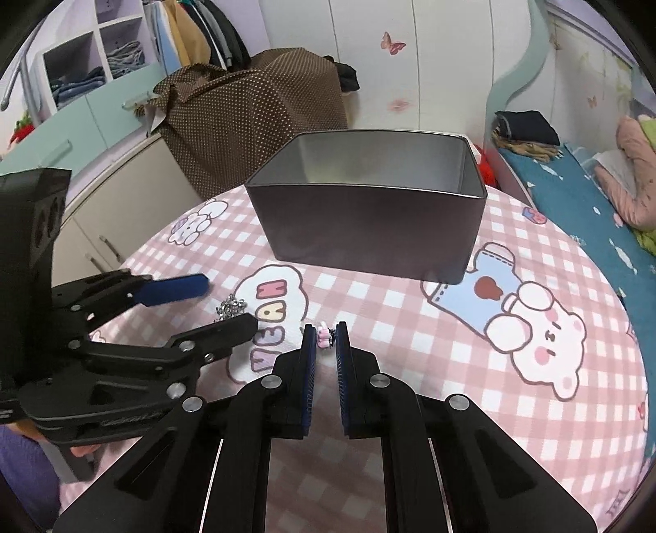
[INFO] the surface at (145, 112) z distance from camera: 591mm
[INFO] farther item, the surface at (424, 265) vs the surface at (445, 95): the surface at (445, 95)
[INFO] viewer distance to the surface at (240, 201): 276mm
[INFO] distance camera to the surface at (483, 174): 933mm
